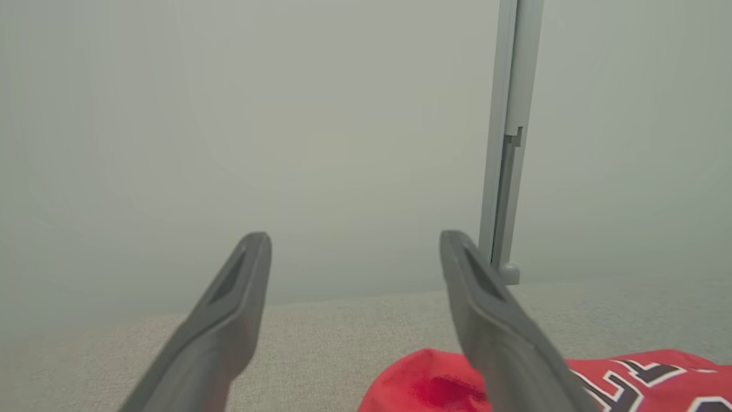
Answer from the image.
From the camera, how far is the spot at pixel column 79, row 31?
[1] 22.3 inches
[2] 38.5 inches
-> 1
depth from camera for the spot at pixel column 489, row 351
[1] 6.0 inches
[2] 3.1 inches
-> 2
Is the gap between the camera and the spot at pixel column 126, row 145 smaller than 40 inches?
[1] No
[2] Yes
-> 2
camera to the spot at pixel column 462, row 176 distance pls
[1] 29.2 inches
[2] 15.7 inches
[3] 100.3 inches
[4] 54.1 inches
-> 1
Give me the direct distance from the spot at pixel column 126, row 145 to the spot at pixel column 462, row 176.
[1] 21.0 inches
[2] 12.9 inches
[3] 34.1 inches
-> 1
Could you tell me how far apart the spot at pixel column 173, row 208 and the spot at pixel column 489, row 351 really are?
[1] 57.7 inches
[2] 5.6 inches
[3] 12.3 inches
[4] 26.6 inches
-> 4
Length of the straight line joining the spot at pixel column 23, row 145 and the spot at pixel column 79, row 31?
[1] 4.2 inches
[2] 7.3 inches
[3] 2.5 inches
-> 2
